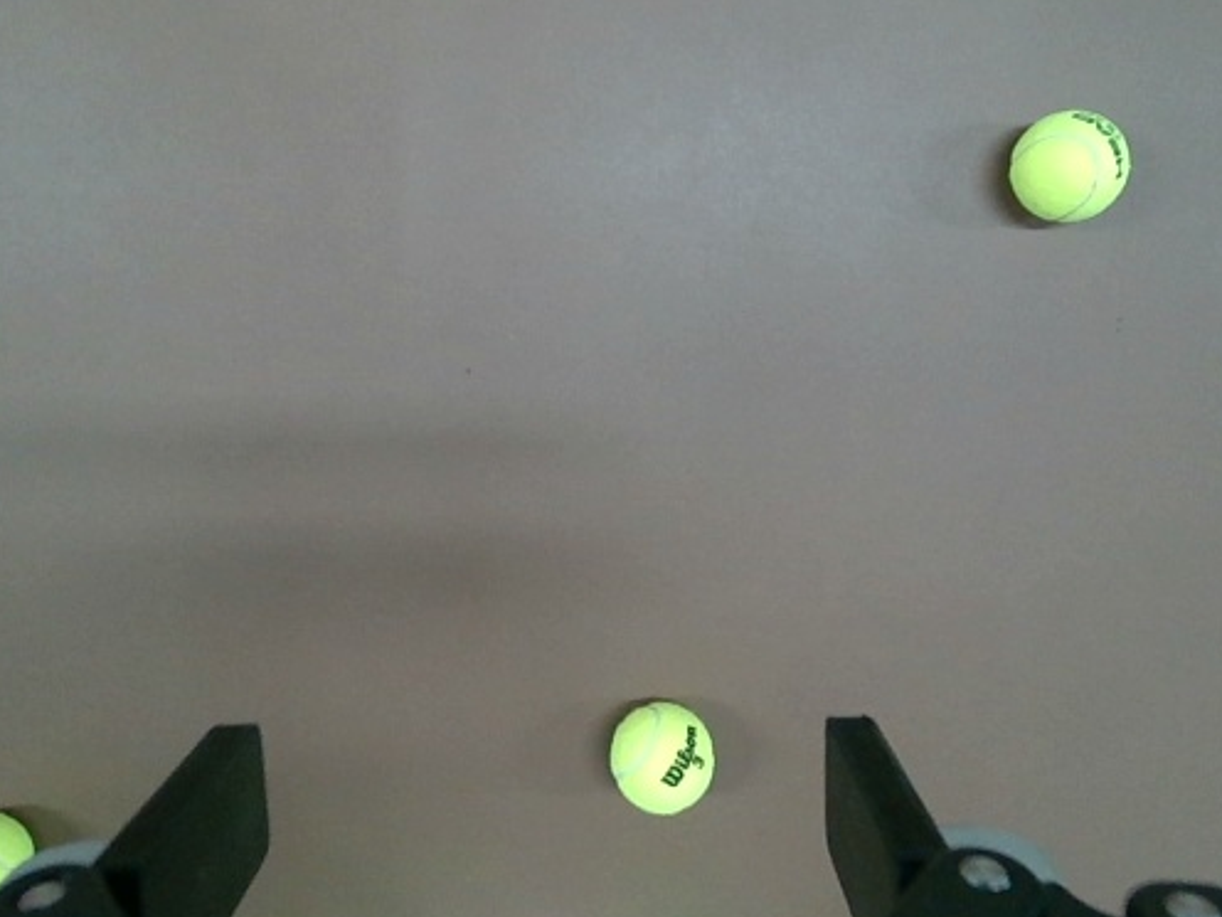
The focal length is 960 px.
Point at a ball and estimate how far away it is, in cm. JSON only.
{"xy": [1072, 154], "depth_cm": 55.9}
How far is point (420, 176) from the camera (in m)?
0.608
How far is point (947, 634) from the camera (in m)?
0.659
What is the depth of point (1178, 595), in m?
0.658
